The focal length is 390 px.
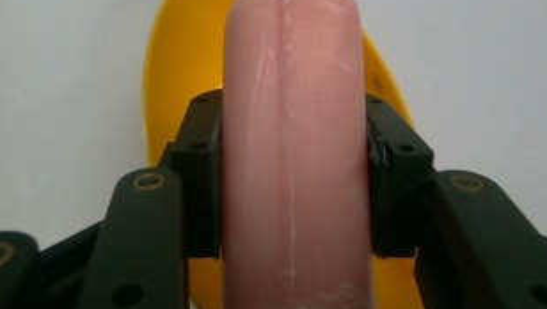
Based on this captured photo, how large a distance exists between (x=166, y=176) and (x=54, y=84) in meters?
0.11

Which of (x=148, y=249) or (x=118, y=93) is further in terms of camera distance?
(x=118, y=93)

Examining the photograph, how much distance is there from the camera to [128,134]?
0.15 metres

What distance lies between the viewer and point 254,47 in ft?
0.23

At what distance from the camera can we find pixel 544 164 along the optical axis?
165 mm

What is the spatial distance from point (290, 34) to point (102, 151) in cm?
11.3

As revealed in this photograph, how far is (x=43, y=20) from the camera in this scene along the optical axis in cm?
16.0

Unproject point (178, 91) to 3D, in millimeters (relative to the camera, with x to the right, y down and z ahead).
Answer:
(-30, -20, 119)

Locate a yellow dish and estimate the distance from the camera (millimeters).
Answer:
[178, 79], 119 millimeters

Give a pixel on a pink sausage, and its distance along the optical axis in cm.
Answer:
[295,139], 6.8 cm

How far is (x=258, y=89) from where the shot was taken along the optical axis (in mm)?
68

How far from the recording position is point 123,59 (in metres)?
0.16

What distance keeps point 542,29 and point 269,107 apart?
172 mm

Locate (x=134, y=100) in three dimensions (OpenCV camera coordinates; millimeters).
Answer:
(-58, -23, 157)

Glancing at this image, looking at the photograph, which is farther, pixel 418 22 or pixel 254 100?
pixel 418 22

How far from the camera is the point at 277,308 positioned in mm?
68

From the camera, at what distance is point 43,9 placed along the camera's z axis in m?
0.16

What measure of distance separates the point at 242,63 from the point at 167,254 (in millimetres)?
36

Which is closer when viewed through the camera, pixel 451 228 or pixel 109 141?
pixel 451 228
